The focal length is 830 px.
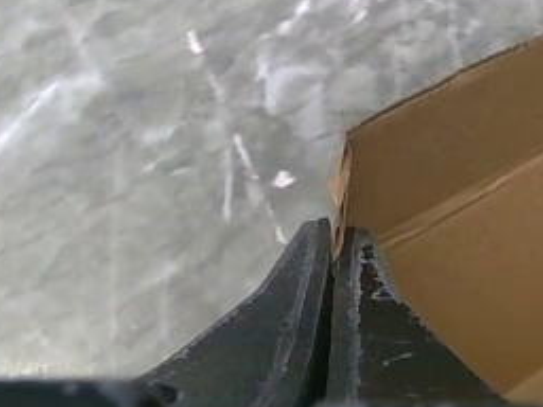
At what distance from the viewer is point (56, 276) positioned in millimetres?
258

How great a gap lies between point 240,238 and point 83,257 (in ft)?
0.156

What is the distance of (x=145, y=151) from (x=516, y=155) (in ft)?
0.437

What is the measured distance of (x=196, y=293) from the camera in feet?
0.858

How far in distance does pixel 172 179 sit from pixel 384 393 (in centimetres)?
20.0

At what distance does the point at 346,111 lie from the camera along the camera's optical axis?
28.5 centimetres

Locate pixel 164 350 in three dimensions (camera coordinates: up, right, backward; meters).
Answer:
(-0.043, -0.031, -0.256)

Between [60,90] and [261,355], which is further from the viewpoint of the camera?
[60,90]

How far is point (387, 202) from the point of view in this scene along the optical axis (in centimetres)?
15.9

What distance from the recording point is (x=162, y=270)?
0.861 ft

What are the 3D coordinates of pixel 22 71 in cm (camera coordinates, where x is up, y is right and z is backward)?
(4.3, -7.9, -27.5)

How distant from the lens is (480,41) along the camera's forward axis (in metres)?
0.301

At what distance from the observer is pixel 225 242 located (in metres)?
0.267

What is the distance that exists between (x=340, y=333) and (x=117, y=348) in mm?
169

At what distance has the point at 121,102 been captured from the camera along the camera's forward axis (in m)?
0.276

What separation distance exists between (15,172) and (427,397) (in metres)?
0.213

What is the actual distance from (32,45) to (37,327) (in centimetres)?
9.1

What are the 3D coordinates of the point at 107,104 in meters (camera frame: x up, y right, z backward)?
(0.032, -0.052, -0.276)

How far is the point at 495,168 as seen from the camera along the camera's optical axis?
0.176 metres
